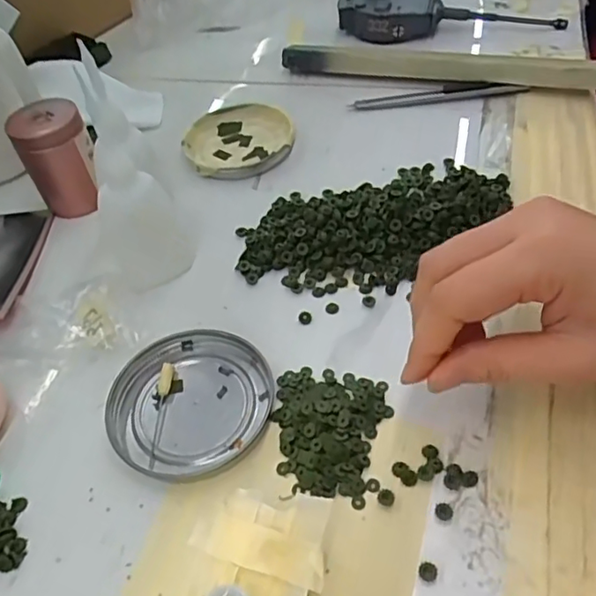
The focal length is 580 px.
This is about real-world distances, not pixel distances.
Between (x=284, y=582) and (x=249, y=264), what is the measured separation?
186 millimetres

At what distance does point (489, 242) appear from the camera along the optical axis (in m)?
0.229

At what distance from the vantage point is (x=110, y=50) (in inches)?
21.08

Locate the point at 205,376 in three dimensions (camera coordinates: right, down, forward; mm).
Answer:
(-47, 40, 297)

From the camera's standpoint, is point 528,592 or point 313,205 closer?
point 528,592

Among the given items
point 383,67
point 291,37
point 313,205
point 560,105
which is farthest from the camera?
point 291,37

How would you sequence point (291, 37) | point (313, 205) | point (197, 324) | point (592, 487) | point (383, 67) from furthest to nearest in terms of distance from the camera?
point (291, 37) > point (383, 67) > point (313, 205) > point (197, 324) > point (592, 487)

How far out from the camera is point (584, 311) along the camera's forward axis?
0.214 m

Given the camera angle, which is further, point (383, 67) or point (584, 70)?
point (383, 67)

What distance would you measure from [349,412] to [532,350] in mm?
86

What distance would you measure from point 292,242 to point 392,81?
0.630ft

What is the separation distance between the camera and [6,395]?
289 mm

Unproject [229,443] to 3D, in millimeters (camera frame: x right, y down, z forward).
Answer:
(-32, 67, 270)

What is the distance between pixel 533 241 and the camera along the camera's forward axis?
0.683ft

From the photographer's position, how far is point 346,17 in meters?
0.508

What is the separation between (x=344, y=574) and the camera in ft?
0.757

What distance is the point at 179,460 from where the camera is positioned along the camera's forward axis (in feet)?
0.875

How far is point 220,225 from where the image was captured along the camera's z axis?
0.373m

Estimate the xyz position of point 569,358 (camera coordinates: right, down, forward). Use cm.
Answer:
(10.4, 2.3, 22.2)

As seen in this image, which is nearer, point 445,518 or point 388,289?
point 445,518

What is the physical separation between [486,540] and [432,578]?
0.027 meters

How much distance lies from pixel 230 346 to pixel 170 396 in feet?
0.130

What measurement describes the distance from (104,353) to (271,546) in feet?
0.471
